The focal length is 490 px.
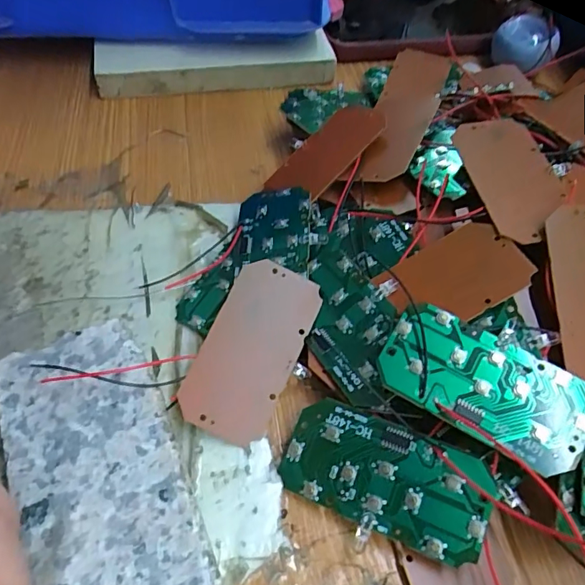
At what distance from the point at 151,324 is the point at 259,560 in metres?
0.11

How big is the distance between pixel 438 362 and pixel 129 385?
11.7cm

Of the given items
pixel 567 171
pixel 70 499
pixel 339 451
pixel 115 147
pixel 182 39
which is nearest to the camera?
pixel 70 499

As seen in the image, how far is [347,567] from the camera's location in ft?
0.57

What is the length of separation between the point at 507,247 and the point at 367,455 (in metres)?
0.10

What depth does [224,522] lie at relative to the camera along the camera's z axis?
17.9 cm

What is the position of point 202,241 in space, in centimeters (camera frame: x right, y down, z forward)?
(-4.6, -2.6, 25.3)

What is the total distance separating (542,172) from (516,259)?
5.5 cm

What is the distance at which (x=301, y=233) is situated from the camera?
23.8cm

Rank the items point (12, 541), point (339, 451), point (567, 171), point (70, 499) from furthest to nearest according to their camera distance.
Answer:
1. point (567, 171)
2. point (339, 451)
3. point (70, 499)
4. point (12, 541)

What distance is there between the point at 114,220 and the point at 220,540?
0.553ft

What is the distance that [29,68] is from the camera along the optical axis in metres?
0.33

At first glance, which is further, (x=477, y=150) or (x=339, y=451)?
(x=477, y=150)

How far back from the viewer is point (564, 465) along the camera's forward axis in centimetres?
16.6

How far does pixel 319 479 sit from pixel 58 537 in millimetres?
90

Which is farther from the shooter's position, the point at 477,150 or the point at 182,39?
the point at 182,39

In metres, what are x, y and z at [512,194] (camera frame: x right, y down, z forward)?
(0.095, -0.042, 0.213)

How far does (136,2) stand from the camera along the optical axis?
345 mm

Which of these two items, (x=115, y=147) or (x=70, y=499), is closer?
(x=70, y=499)

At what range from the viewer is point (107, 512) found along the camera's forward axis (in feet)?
0.54

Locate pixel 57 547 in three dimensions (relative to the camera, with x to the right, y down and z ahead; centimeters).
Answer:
(-7.6, 8.2, 15.7)

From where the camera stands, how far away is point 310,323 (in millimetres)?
212

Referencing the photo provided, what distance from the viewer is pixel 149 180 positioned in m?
0.28
